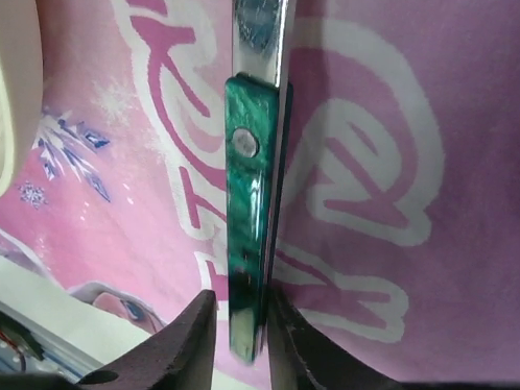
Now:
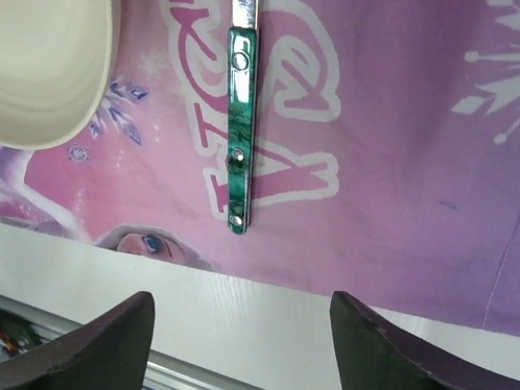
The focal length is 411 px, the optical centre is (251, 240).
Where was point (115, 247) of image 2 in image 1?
[90, 302]
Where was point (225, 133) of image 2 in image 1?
[225, 218]
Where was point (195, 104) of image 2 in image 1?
[181, 169]
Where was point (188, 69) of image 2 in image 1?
[167, 118]
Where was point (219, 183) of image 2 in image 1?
[218, 271]
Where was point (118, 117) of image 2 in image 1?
[76, 162]
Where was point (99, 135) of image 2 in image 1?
[56, 177]
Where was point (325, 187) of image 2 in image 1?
[380, 327]
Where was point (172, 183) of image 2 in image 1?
[153, 256]
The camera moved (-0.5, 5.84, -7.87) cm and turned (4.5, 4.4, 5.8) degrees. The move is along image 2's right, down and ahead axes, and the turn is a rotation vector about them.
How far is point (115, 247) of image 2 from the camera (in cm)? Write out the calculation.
Same point in image 1: (90, 302)
Lens distortion: small
With the camera's turn undone = (90, 302) rotated by (-4.5, -4.4, -5.8) degrees = (59, 357)
Disparity in y = 357 − 247 = 110 px
Pixels from centre = 357 − 240 = 117 px
Depth = (focal length × move down − pixels from centre × move ahead) ÷ disparity = (411 × 5.84 − 117 × (-7.87)) ÷ 110 = (2400.24 − (-920.79)) ÷ 110 = 3321.03 ÷ 110 = 30.2 cm
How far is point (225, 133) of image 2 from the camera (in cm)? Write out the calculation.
Same point in image 1: (225, 218)
Lens distortion: small
With the camera's turn undone = (225, 218) rotated by (-4.5, -4.4, -5.8) degrees = (193, 255)
Disparity in y = 255 − 133 = 122 px
Pixels from centre = 255 − 240 = 15 px
Depth = (focal length × move down − pixels from centre × move ahead) ÷ disparity = (411 × 5.84 − 15 × (-7.87)) ÷ 122 = (2400.24 − (-118.05)) ÷ 122 = 2518.29 ÷ 122 = 20.6 cm
